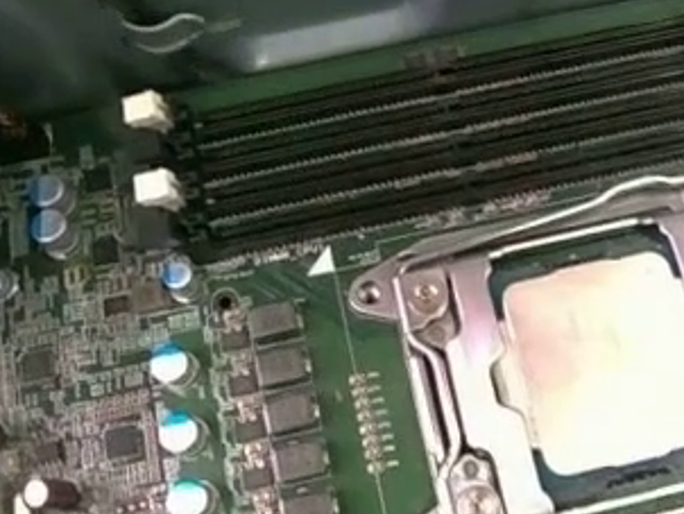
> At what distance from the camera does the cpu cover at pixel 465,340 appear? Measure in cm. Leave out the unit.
19.4
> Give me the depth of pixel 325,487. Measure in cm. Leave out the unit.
19.0
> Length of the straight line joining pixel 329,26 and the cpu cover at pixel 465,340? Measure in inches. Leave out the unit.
3.4
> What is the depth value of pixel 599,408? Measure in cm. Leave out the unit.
18.4
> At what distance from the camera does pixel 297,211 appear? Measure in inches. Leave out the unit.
8.3
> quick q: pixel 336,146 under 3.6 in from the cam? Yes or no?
no
